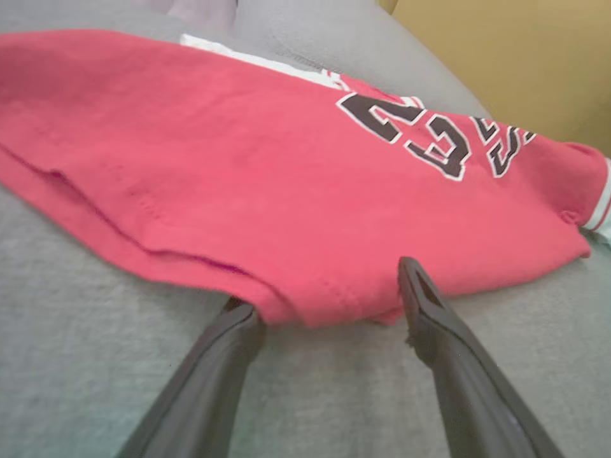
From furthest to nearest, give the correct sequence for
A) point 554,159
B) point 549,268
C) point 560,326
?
point 554,159
point 549,268
point 560,326

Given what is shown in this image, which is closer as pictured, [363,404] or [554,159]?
[363,404]

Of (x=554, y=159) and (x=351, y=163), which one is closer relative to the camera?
(x=351, y=163)

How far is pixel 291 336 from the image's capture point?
0.10 m

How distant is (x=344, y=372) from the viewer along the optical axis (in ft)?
0.34

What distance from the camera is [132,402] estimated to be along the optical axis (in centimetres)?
7.9

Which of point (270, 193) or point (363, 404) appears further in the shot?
point (270, 193)

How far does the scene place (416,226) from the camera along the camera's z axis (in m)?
0.15

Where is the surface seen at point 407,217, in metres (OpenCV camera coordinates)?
(0.051, -0.006, 0.153)

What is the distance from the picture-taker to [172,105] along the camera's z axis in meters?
0.15

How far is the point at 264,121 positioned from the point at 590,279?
26.3cm

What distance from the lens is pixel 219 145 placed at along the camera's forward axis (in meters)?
0.15

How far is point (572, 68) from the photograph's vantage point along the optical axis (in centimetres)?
57.0

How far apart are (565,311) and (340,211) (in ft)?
0.53

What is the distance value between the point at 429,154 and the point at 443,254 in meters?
0.09

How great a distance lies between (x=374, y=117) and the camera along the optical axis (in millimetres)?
203

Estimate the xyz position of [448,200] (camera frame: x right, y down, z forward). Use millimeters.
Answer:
(85, -17, 179)

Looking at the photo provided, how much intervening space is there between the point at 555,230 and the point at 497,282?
0.345 ft

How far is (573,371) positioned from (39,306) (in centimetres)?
22.7

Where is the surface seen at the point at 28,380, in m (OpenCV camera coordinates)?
(-0.065, 0.036, 0.074)

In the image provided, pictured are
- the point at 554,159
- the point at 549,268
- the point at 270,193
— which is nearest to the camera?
the point at 270,193

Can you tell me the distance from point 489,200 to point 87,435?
22.9 centimetres

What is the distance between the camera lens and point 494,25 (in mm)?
770
